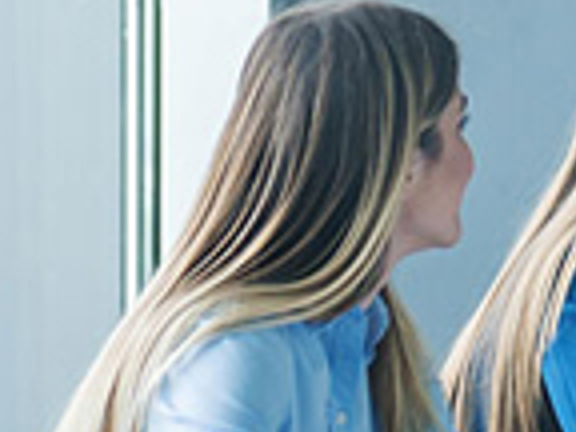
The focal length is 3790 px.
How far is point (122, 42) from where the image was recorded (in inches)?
186

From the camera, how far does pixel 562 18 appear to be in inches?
183

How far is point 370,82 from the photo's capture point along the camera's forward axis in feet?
9.42

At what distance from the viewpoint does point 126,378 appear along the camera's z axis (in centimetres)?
282

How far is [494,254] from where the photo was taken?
476cm

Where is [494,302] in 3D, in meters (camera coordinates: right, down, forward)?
(0.18, 0.08, 3.40)

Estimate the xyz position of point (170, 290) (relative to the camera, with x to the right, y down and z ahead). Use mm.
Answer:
(-85, 55, 2858)

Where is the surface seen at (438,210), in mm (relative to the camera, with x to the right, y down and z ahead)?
(120, -5, 3040)

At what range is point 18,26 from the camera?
13.3 feet

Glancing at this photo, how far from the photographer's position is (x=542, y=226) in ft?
11.2

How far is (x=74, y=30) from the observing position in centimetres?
441

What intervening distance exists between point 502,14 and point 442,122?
5.57ft

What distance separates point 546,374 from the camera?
3.29 metres
